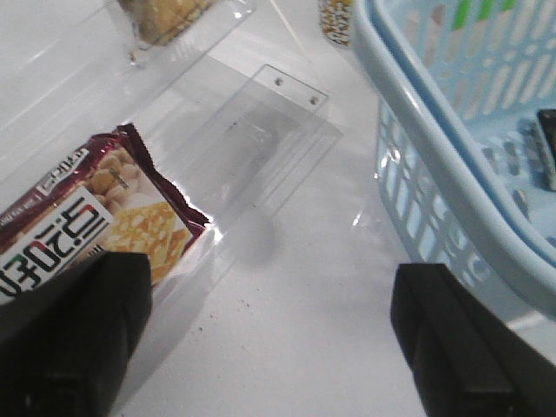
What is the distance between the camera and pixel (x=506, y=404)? Looks like 3 inches.
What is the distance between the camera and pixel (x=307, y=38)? Looks like 20 inches.
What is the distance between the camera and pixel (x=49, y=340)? Looks like 3 inches.
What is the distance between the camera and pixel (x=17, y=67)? Looks like 20 inches.
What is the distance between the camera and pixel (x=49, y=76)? Looks like 20 inches.
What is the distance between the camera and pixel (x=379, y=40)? Looks like 9 inches.
